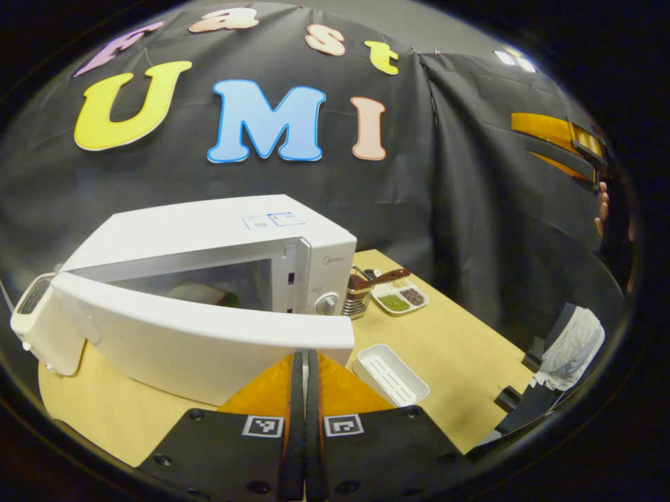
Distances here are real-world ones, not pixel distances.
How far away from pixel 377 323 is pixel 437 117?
1.071 m

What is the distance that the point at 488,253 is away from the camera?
819mm

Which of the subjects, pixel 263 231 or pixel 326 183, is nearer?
pixel 263 231

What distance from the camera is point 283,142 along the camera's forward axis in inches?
23.36

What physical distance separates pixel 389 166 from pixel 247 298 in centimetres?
78.6

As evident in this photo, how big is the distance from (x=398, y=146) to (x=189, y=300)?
3.188ft

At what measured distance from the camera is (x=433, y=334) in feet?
1.654

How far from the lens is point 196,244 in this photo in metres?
0.240

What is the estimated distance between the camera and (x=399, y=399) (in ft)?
1.044

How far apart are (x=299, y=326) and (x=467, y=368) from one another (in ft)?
1.632

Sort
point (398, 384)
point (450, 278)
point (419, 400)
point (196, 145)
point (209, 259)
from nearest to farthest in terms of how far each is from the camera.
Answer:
1. point (209, 259)
2. point (419, 400)
3. point (398, 384)
4. point (196, 145)
5. point (450, 278)

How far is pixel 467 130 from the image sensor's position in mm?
740

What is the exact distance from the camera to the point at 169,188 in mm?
453

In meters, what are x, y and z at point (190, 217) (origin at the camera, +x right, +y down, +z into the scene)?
(-0.252, -0.070, 0.328)

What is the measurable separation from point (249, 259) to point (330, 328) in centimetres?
17.6

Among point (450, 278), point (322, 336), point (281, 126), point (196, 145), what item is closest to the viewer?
point (322, 336)

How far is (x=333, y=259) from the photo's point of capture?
0.322 metres

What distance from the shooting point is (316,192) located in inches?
28.92

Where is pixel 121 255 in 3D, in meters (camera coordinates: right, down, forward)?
(-0.258, 0.005, 0.179)

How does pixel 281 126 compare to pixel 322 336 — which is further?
pixel 281 126

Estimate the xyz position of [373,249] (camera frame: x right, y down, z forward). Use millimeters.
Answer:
(162, -5, 936)

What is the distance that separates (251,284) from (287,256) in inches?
7.99

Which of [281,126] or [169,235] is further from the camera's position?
[281,126]
